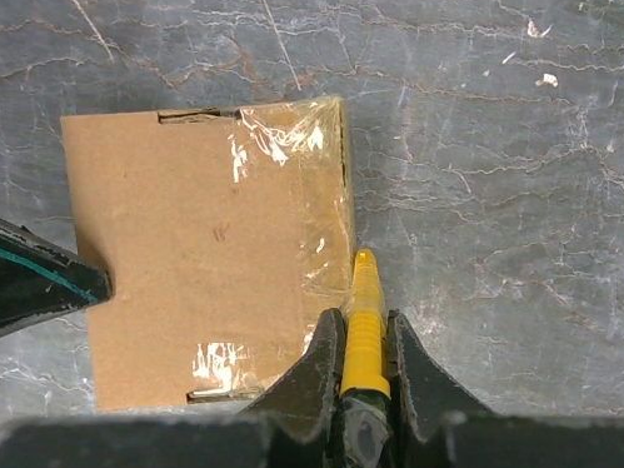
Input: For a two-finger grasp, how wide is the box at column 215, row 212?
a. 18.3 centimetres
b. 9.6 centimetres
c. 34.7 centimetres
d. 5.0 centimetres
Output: b.
